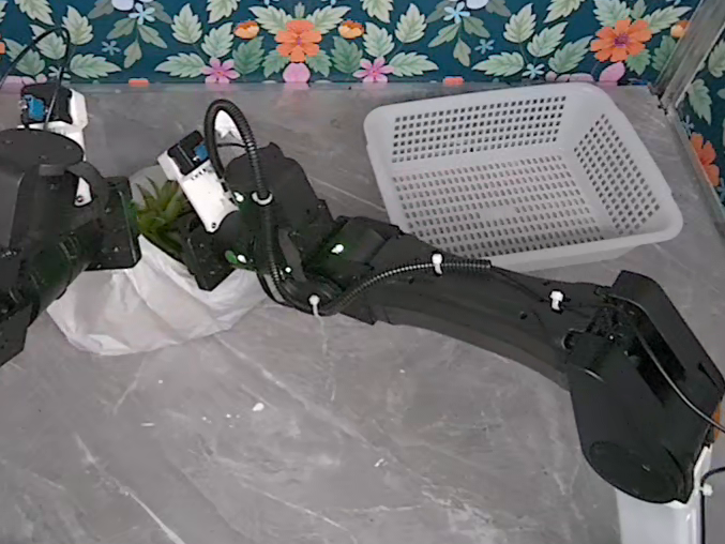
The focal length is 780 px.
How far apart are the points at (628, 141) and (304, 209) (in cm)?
58.1
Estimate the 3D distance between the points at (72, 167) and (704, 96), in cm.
106.6
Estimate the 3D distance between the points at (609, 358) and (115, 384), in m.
0.600
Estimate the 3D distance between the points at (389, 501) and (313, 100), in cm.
60.5
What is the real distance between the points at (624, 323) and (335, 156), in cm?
63.7
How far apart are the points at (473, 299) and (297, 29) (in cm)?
68.8
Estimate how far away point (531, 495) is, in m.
0.850
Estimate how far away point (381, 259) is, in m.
0.635
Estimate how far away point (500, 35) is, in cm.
119.1
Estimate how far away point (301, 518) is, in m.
0.833
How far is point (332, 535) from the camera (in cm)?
82.2
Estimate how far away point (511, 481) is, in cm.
86.1
